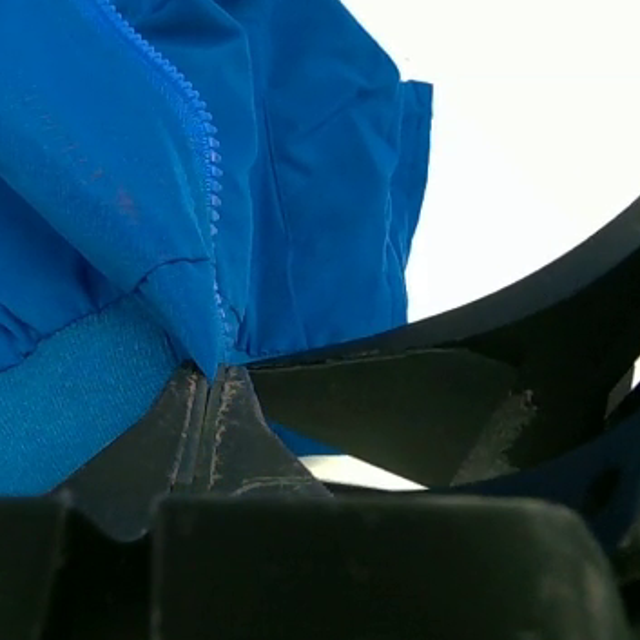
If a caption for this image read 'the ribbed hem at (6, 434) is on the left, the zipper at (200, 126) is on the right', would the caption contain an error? no
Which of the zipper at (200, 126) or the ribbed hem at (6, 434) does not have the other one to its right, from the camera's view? the zipper
